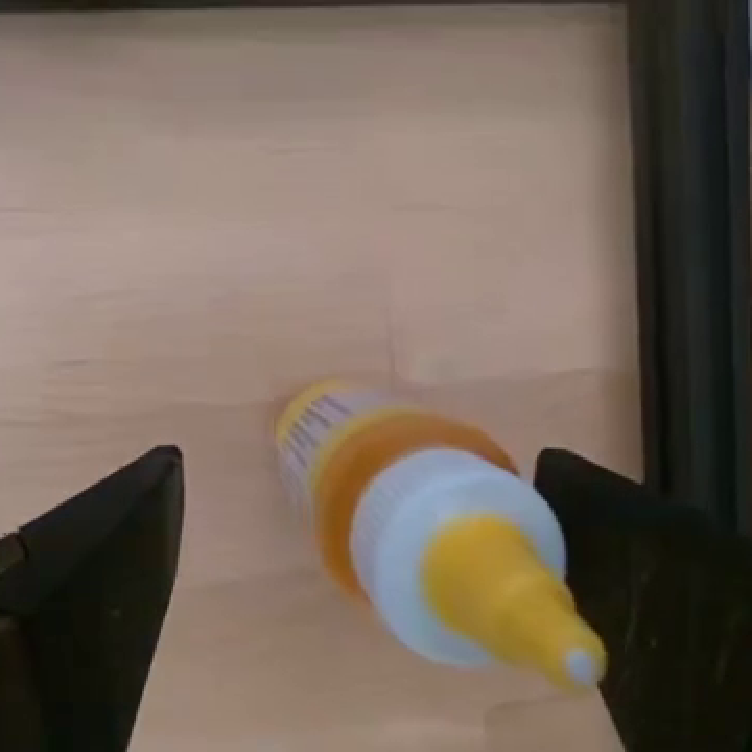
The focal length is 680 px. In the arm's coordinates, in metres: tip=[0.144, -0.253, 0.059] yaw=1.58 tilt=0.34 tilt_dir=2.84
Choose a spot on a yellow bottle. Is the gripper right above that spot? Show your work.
Yellow bottle: pixel (423, 525)
Going straight down, the gripper lands at: (371, 492)
Offset right in the picture: about 0.002 m
Offset up in the picture: about 0.000 m
Picture right, in the arm's axes = (cos(yaw), sin(yaw)) = (cos(1.58), sin(1.58)) = (-0.009, 1.000)
Picture up, in the arm's axes = (-sin(yaw), cos(yaw)) = (-1.000, -0.009)
Move = offset right * picture right + offset up * picture up = 0.002 * (-0.009, 1.000) + 0.000 * (-1.000, -0.009) = (0.000, 0.002) m
New position = tip + move = (0.144, -0.253) + (0.000, 0.002) = (0.144, -0.251) m
Distance to move = sqrt(0.000^2 + 0.002^2) = 0.002 m
Lined up (within 0.02 m)? 0.002 < 0.02, so yes
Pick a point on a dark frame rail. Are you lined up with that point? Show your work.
Dark frame rail: pixel (684, 274)
Going straight down, the gripper lands at: (371, 492)
Offset right in the picture: about 0.098 m
Offset up in the picture: about 0.043 m
Picture right, in the arm's axes = (cos(yaw), sin(yaw)) = (cos(1.58), sin(1.58)) = (-0.009, 1.000)
Picture up, in the arm's axes = (-sin(yaw), cos(yaw)) = (-1.000, -0.009)
Move = offset right * picture right + offset up * picture up = 0.098 * (-0.009, 1.000) + 0.043 * (-1.000, -0.009) = (-0.044, 0.098) m
New position = tip + move = (0.144, -0.253) + (-0.044, 0.098) = (0.100, -0.155) m
Distance to move = sqrt((-0.044)^2 + 0.098^2) = 0.107 m
Lined up (within 0.02 m)? 0.107 >= 0.02, so no
